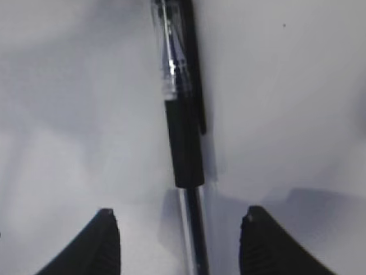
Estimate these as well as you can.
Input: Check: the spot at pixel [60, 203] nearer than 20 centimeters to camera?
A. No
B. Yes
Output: B
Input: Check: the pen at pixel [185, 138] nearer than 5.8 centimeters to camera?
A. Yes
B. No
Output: B
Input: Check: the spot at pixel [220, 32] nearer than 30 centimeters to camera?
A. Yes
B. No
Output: A
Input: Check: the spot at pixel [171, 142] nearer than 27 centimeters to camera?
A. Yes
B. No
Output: A
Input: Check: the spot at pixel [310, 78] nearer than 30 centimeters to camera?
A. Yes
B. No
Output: A
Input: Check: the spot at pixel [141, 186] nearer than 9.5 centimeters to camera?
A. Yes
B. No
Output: B
